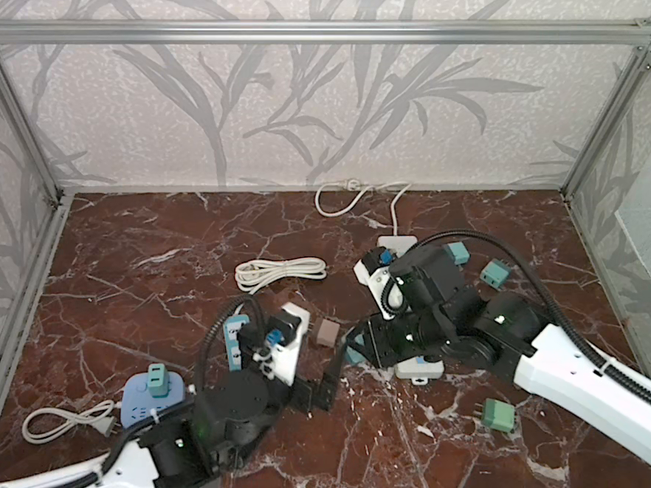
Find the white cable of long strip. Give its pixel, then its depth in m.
(406, 185), 1.256 m
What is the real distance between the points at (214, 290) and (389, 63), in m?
0.56
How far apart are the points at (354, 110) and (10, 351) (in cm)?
82.3
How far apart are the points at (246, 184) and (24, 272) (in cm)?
52.2
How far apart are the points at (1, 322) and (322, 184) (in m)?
0.73
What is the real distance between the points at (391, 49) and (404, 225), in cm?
37.1
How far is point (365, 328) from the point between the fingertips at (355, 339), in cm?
10.6
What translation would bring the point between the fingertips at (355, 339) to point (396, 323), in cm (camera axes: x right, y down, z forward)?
3.9, -3.9, -10.6
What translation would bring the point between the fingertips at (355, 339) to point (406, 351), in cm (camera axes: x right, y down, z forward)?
5.0, -0.5, -11.0
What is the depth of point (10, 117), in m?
1.09
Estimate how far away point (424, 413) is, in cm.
91.5
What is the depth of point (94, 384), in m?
0.95
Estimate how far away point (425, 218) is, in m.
1.20
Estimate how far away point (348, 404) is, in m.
0.92
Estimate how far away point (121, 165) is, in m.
1.24
